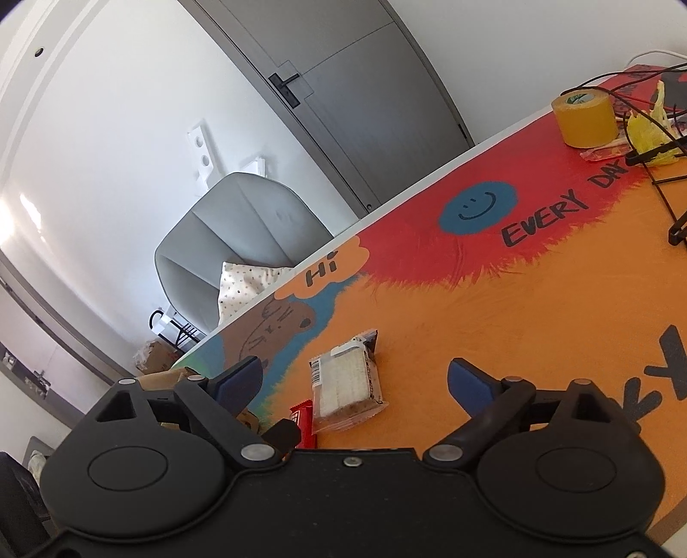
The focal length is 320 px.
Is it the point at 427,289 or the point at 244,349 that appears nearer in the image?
the point at 427,289

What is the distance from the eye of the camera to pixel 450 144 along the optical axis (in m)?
1.750

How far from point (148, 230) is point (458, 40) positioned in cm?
206.6

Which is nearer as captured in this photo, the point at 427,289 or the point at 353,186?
the point at 427,289

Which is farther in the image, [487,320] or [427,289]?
[427,289]

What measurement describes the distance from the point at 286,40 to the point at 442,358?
69.26 inches

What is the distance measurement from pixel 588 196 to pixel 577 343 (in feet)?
0.513

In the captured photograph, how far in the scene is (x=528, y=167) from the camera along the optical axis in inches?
12.38

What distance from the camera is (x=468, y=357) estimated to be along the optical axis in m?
0.216

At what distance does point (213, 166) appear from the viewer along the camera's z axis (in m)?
1.565

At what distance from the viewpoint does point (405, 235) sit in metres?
0.370

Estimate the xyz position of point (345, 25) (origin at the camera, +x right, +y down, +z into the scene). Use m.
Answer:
(-0.040, -1.362, 1.292)

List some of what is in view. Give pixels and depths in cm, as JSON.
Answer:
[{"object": "wafer pack", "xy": [346, 384], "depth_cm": 23.1}]

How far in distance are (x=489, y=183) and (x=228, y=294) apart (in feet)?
2.300

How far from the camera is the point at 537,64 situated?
68.6cm

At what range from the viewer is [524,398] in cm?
7.6

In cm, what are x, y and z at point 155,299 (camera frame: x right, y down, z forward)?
(-148.6, 12.1, 208.7)

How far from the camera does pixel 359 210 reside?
1924 millimetres
